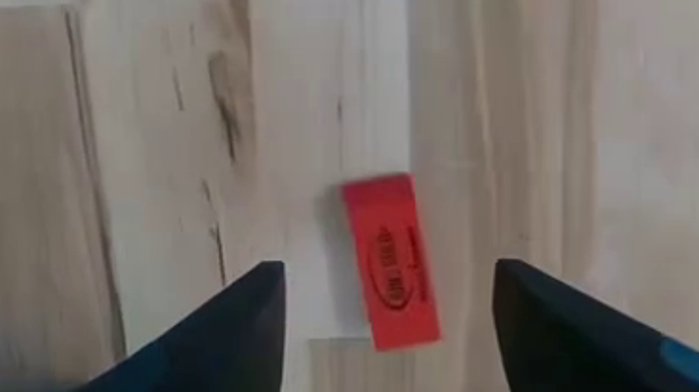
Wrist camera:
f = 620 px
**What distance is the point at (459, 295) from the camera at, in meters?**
approx. 0.19 meters

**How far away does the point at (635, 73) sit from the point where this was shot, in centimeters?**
approx. 18 centimeters

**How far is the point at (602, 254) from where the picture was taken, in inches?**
approx. 7 inches

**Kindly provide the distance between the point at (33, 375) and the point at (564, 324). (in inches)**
approx. 7 inches

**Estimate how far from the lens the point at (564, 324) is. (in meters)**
approx. 0.08 meters

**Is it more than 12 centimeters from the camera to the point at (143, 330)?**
yes

